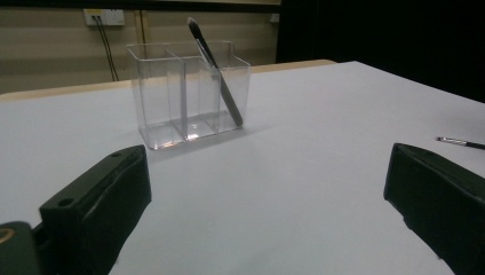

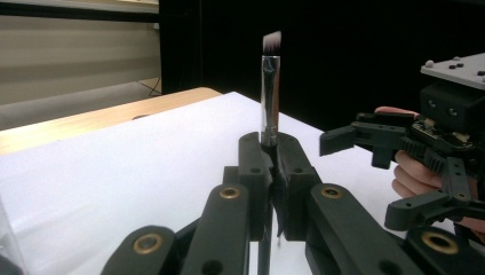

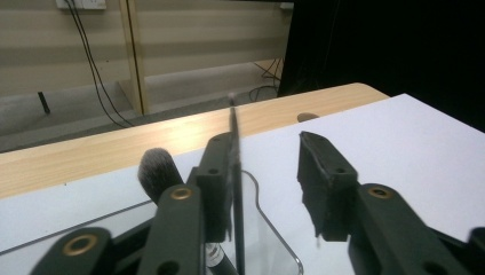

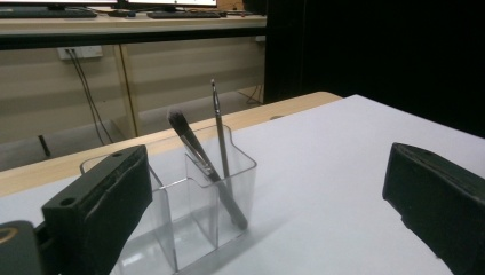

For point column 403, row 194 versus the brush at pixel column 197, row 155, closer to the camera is point column 403, row 194.
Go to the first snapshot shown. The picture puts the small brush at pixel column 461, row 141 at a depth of 351 mm.
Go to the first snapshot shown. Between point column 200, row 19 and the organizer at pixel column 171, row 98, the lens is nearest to the organizer at pixel column 171, row 98.
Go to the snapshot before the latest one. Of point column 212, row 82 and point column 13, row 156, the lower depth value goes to point column 13, row 156.
